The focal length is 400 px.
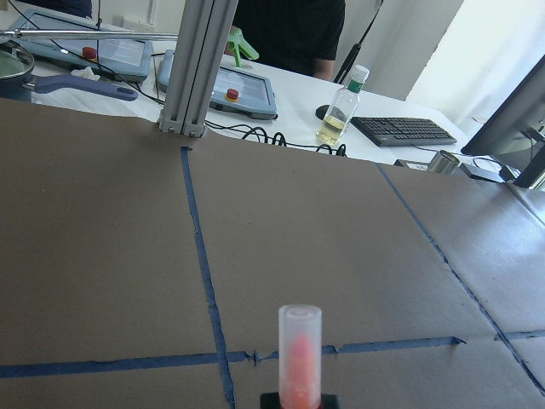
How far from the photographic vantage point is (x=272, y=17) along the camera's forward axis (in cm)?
144.8

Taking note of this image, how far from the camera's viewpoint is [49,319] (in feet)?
1.113

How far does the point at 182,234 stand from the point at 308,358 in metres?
0.324

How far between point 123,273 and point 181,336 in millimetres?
90

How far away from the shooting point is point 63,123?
0.549 m

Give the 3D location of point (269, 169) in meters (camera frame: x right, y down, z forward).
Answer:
(-0.006, -0.060, 0.649)

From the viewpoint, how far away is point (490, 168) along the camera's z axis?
1.299 meters

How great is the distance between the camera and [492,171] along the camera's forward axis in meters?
1.227

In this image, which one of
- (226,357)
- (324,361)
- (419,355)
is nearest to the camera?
(226,357)

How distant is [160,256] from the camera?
43.4 centimetres

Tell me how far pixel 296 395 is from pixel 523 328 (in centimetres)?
53.0

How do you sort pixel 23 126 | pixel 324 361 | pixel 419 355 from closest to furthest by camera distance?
pixel 324 361, pixel 419 355, pixel 23 126

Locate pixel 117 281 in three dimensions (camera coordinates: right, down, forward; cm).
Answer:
(-15.4, 7.4, 39.1)

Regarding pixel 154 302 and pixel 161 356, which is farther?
pixel 154 302

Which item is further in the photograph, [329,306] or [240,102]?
[240,102]

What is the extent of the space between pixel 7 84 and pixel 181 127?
28.1 cm

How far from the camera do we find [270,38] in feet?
4.894

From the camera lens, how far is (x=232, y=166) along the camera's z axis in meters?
0.619

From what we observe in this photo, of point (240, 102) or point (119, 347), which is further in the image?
point (240, 102)

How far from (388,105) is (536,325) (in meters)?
1.030

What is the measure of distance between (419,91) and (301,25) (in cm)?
101.7

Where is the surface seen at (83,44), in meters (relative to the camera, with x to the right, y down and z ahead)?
(-0.421, -0.359, 0.876)

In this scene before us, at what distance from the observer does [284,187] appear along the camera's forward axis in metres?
0.628
